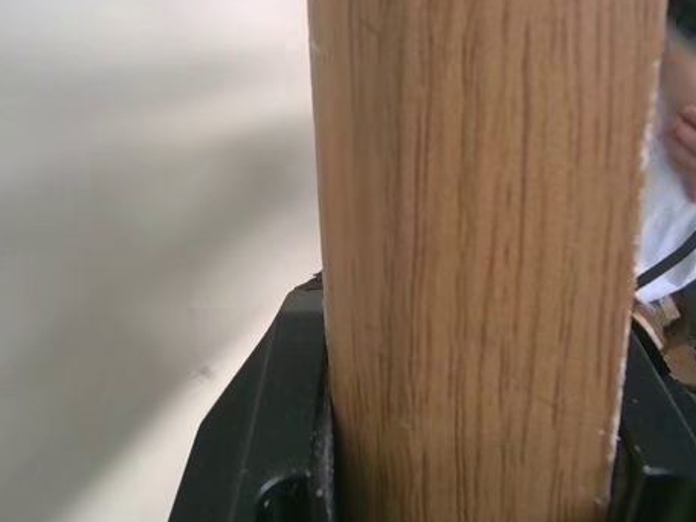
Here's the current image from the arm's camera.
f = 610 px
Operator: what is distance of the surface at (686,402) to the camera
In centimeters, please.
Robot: ~6.6 centimeters
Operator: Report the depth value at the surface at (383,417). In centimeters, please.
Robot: ~6.2 centimeters
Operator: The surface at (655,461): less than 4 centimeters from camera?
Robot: No
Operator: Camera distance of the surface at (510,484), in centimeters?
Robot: ~6.0 centimeters
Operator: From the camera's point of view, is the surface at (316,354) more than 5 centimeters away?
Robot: Yes
